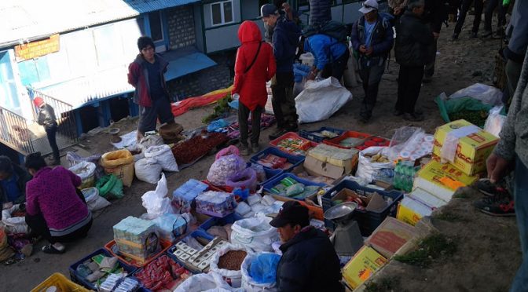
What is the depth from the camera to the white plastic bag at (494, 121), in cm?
533.8
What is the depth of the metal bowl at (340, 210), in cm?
439.5
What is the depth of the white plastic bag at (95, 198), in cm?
608.2
